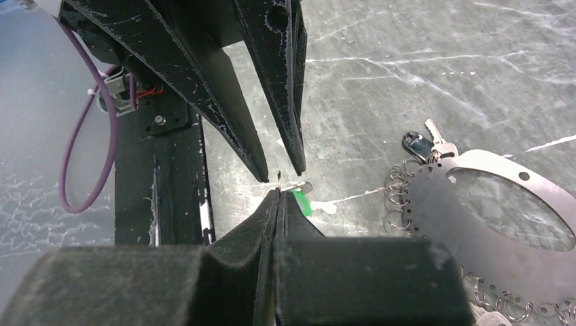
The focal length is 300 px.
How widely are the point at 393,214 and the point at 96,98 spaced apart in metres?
0.43

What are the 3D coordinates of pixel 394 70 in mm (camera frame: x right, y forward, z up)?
(119, 347, 107)

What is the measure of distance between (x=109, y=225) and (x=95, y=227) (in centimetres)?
2.0

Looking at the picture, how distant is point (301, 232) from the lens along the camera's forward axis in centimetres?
8.9

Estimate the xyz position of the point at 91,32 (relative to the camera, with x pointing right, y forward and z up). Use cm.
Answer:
(-19.8, 28.6, 12.7)

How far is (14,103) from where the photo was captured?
453mm

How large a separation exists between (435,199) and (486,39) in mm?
203

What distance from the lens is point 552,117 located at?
11.59 inches

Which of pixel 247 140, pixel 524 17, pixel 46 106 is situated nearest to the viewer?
pixel 247 140

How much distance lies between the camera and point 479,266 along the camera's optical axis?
261mm

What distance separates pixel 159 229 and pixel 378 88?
0.30 meters

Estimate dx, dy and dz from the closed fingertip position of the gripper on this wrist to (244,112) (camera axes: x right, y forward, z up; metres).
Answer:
(-0.019, 0.000, 0.044)

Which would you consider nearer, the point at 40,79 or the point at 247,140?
the point at 247,140

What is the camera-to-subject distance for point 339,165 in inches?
12.63

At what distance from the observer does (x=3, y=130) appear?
0.44 m

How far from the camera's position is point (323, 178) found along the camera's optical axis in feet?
1.05

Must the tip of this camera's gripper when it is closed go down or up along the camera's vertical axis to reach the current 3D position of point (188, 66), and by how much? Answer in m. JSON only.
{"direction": "up", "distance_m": 0.054}

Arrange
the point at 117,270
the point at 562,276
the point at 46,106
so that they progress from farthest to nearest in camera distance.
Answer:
1. the point at 46,106
2. the point at 562,276
3. the point at 117,270

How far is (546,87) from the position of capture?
30.5 centimetres

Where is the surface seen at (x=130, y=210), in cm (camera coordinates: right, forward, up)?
(-19.2, 34.7, -5.8)

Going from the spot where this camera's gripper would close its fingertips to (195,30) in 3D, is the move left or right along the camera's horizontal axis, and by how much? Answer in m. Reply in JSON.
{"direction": "left", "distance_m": 0.034}

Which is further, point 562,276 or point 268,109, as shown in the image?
point 268,109

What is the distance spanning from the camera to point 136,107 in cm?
39.8

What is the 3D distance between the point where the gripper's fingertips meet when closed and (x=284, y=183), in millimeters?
177

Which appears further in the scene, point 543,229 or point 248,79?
point 248,79

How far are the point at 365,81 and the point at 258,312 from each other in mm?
328

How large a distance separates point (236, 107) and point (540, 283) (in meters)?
0.29
